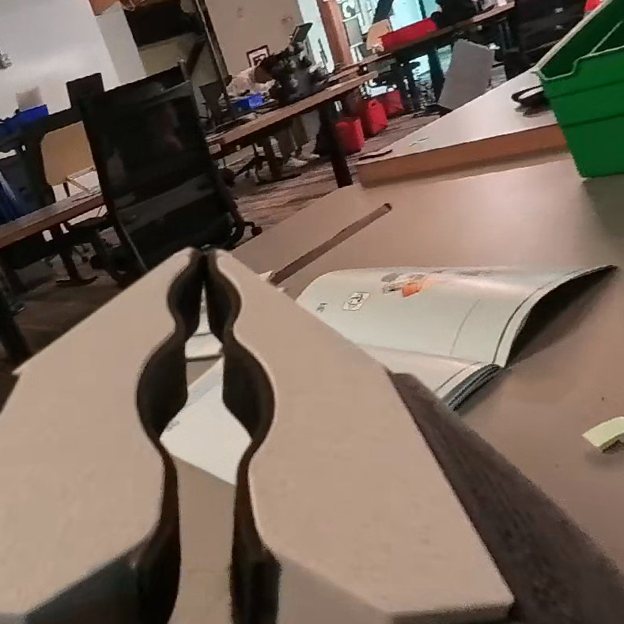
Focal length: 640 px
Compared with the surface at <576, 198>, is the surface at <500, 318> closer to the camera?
yes
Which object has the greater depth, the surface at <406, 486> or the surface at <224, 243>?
the surface at <224, 243>
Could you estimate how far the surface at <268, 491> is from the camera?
7.7 cm
